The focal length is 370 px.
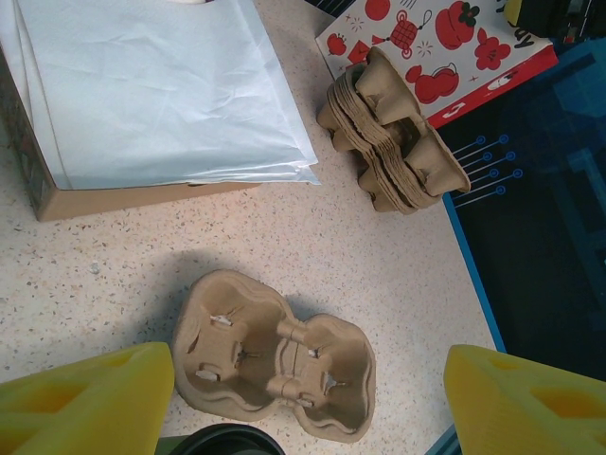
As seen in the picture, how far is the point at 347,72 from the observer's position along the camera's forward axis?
46.4 cm

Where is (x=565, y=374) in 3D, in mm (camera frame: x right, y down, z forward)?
(52, 29, 71)

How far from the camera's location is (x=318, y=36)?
59.7 cm

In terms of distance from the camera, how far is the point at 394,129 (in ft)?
1.54

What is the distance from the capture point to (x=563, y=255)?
2.154ft

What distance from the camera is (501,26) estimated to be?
17.30 inches

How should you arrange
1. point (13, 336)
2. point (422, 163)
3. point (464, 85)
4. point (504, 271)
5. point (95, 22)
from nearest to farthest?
point (13, 336)
point (95, 22)
point (422, 163)
point (464, 85)
point (504, 271)

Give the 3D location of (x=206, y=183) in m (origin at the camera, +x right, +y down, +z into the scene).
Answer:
(-0.078, -0.035, 0.300)

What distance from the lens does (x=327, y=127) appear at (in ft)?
1.71

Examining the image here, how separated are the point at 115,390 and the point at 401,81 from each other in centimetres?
42.5

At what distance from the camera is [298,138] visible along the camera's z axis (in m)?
0.37

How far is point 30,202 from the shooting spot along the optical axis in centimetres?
25.4

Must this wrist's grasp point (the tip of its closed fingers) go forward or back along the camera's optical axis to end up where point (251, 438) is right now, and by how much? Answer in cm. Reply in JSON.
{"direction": "forward", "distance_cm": 9.3}

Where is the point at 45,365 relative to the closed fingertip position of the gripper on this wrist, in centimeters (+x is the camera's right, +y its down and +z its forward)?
(-16.4, 5.3, 13.8)

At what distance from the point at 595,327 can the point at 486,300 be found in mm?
175

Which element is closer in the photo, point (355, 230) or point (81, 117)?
point (81, 117)

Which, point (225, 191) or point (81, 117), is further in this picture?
point (225, 191)

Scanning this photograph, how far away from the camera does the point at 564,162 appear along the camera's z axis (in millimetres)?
651

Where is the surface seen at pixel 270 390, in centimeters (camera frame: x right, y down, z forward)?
(-2.6, 13.1, 29.6)

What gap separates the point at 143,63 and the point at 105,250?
16.1cm

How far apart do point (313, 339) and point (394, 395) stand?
16.3 cm

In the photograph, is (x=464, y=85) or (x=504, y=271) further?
(x=504, y=271)

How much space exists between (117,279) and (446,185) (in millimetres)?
374

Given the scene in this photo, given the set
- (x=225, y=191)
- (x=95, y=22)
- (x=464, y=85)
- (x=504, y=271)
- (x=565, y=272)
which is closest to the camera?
(x=95, y=22)

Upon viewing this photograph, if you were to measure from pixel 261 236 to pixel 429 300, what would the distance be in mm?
322

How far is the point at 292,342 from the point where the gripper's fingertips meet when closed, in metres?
0.23

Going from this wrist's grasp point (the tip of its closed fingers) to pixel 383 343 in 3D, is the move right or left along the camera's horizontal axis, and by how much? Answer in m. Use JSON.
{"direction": "right", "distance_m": 0.100}
